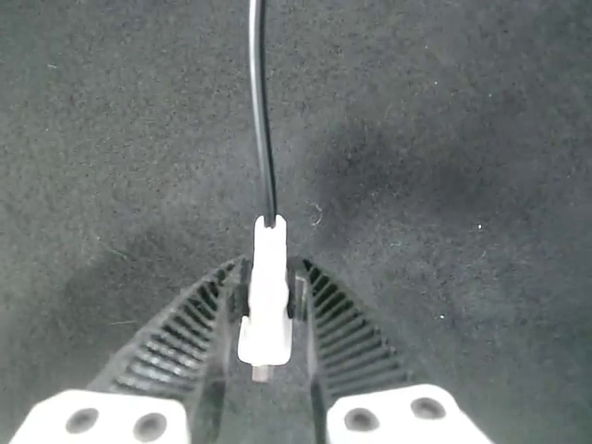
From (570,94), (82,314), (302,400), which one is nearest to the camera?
(570,94)

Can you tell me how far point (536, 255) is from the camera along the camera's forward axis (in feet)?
0.49

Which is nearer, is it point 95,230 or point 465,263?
point 465,263

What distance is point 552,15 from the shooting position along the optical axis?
0.472ft

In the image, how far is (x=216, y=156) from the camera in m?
0.18

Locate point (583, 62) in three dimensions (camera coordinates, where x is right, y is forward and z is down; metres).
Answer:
(0.100, 0.143, -0.052)

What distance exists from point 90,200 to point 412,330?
0.492ft

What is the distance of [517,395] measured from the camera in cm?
15.6

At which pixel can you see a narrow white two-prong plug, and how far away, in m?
(267, 304), 0.119 m

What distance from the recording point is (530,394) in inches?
6.09

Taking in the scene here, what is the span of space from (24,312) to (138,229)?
76 mm

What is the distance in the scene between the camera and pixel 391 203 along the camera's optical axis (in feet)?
0.53

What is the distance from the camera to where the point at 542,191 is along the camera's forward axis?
149mm

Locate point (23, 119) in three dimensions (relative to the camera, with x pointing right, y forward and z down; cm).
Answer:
(-12.5, 19.7, -4.5)

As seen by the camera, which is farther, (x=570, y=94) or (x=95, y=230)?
(x=95, y=230)

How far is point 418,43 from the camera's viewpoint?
0.15 meters
